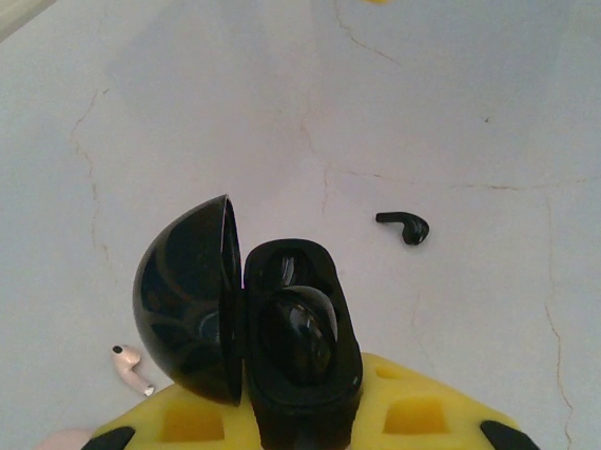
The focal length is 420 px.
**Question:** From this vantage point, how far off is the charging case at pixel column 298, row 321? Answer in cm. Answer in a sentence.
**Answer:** From the viewpoint of this photo, the charging case at pixel column 298, row 321 is 7.2 centimetres away.

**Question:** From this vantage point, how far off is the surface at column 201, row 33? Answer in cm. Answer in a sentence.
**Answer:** From the viewpoint of this photo, the surface at column 201, row 33 is 42.9 centimetres away.

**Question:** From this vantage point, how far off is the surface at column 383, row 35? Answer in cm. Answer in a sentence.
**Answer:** From the viewpoint of this photo, the surface at column 383, row 35 is 36.9 centimetres away.

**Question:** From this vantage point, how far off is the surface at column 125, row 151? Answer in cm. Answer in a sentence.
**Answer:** From the viewpoint of this photo, the surface at column 125, row 151 is 33.6 centimetres away.

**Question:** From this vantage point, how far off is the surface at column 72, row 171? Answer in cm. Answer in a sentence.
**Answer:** From the viewpoint of this photo, the surface at column 72, row 171 is 33.3 centimetres away.

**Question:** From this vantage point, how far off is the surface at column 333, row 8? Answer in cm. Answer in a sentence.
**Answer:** From the viewpoint of this photo, the surface at column 333, row 8 is 41.1 centimetres away.

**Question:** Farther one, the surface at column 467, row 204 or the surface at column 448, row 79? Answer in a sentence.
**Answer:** Of the pair the surface at column 467, row 204 and the surface at column 448, row 79, the one farther out is the surface at column 448, row 79.

